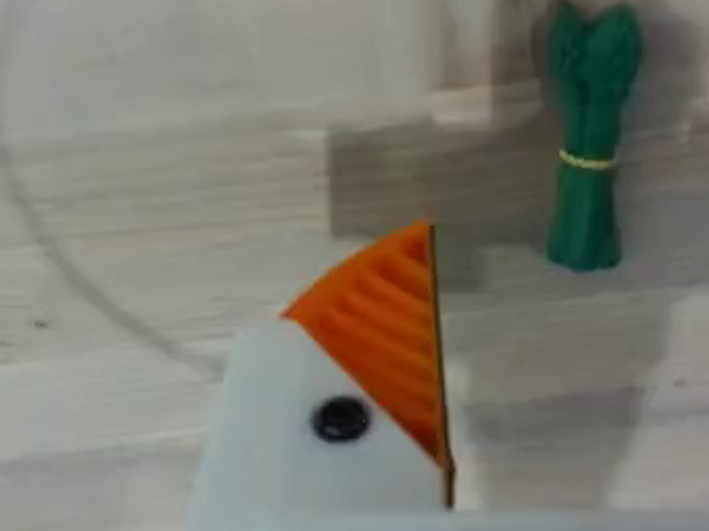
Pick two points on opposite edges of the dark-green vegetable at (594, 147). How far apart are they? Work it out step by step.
Physical size ≈ 9.5 cm
Edge pixels: (594, 13), (594, 269)
Size in pixels = 269 − 13 = 256 px
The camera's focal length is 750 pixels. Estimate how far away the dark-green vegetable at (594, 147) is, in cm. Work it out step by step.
Depth = focal length × physical size / size in pixels = 750 × 9.5 / 256 = 27.8 cm
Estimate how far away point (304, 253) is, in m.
0.302
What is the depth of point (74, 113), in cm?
29.1
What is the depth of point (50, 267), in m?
0.303
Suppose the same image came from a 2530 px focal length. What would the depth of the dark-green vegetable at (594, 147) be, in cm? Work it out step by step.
Depth = focal length × physical size / size in pixels = 2530 × 9.5 / 256 = 93.9 cm
